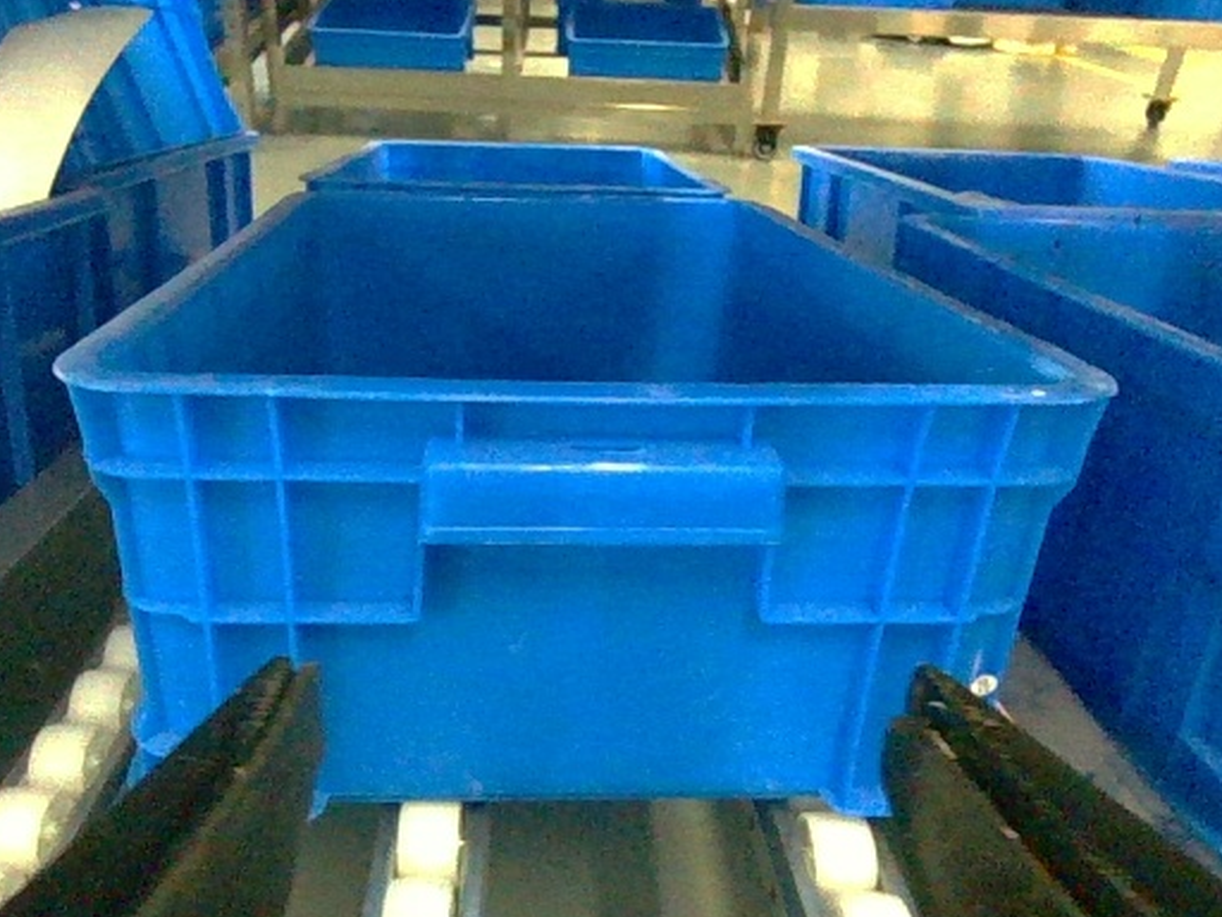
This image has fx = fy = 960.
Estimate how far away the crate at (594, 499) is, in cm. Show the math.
Physical span ≈ 29.1 cm
Opposite edges: (100, 488), (1048, 511)
Span in the image = √((1048 - 100)² + (511 - 488)²) = 948 px
Distance from the camera = focal length × physical span / span in the image = 960 × 29.1 / 948 = 29.5 cm
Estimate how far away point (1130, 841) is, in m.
0.074
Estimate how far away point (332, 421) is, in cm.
27.3
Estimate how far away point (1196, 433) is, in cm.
33.8
